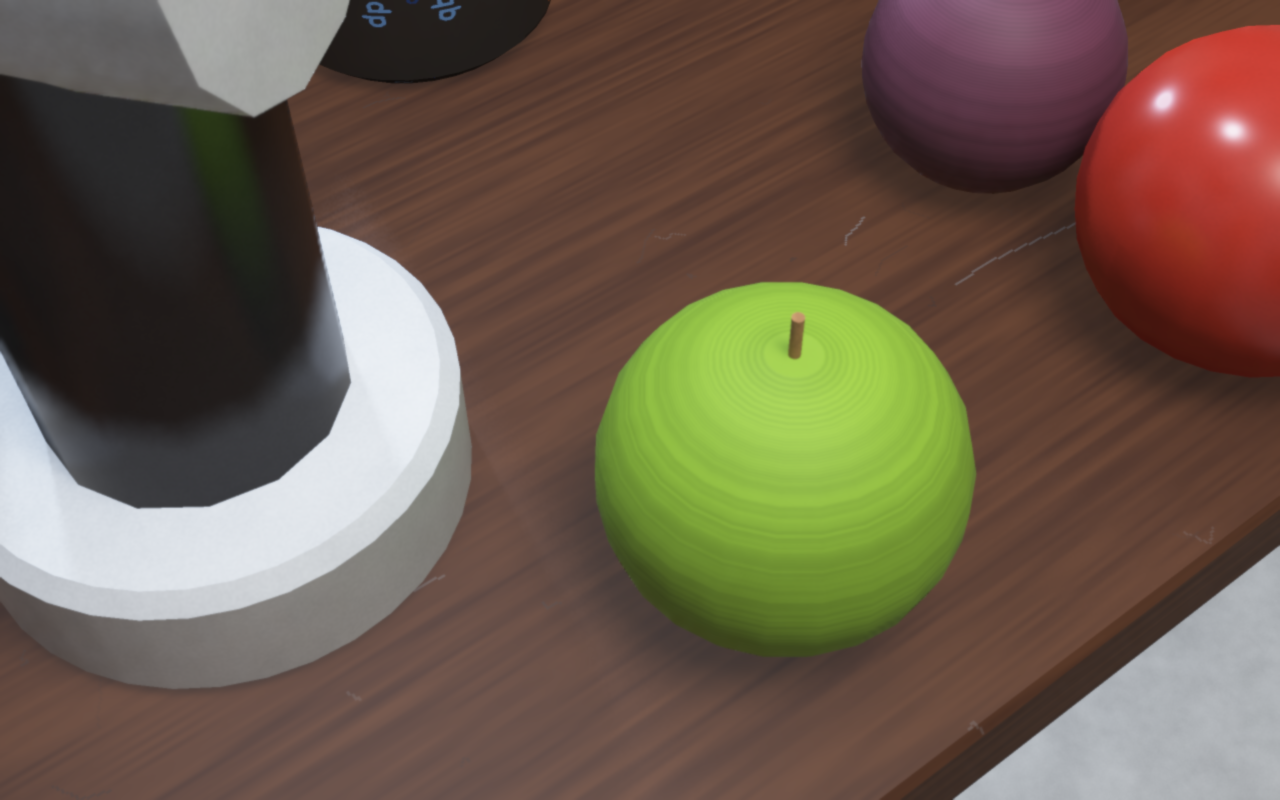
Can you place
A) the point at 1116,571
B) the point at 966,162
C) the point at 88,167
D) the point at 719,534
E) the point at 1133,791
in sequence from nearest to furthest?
the point at 88,167
the point at 719,534
the point at 1116,571
the point at 966,162
the point at 1133,791

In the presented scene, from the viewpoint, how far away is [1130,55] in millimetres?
449

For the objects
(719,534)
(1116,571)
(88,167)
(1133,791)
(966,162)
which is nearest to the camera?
(88,167)

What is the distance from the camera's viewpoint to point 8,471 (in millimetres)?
313

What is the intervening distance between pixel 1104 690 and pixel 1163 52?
2.483ft

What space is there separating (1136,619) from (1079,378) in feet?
0.217

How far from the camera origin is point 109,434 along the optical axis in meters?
0.288

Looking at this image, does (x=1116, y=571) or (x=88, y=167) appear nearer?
(x=88, y=167)

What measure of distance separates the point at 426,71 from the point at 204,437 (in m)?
0.175

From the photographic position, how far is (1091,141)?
0.358 meters

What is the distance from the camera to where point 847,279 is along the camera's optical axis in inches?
15.48

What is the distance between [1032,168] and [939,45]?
4.0 cm

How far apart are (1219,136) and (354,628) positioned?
0.209 meters

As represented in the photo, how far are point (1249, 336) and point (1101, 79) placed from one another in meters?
0.077

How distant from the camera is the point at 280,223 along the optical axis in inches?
10.82

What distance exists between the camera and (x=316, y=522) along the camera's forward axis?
304 mm

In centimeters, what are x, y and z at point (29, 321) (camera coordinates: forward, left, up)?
(26.7, 10.6, 1.4)

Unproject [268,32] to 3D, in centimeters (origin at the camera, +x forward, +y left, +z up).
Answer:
(22.4, 5.4, 5.4)

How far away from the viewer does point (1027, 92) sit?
365mm

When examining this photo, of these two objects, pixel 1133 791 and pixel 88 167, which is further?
pixel 1133 791

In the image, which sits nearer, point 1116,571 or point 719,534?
point 719,534

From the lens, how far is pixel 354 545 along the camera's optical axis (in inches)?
11.98

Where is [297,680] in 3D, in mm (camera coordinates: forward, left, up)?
(321, 72, -59)
